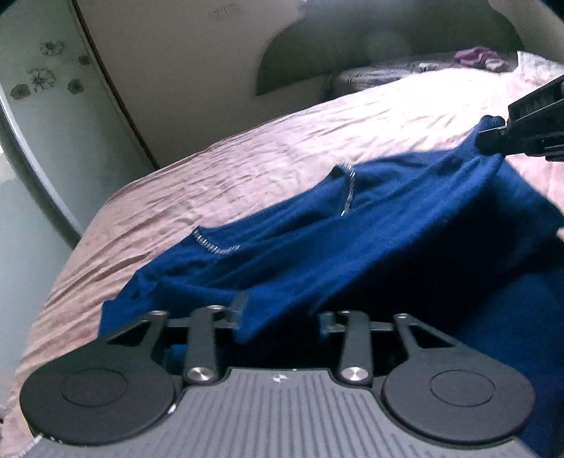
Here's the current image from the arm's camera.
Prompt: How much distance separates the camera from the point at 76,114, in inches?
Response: Approximately 31.6 in.

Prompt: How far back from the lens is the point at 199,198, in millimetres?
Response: Approximately 381 mm.

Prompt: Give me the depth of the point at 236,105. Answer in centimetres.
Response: Approximately 126.2 cm.

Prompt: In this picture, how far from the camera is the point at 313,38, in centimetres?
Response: Approximately 105.2 cm.

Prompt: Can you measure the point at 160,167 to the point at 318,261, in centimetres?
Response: Approximately 151.9 cm.

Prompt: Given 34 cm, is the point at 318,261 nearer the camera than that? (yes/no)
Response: Yes.

